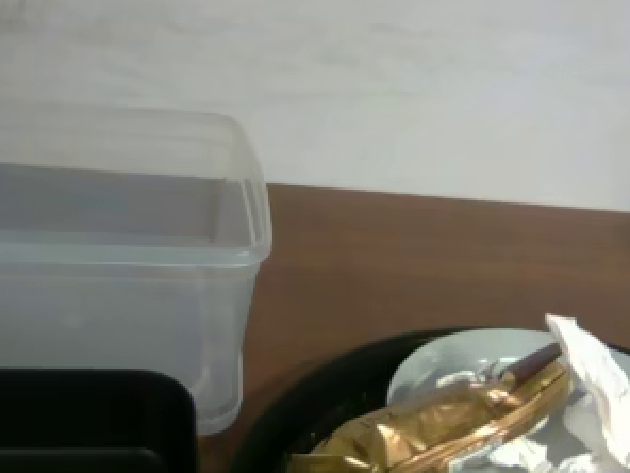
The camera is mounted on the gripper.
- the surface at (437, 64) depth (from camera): 24.0 in.
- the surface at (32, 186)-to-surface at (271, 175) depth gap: 7.3 in.
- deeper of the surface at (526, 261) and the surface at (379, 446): The surface at (526, 261).
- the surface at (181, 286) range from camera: 11.7 in.
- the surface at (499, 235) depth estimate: 24.0 in.
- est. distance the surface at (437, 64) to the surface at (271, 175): 6.8 in.
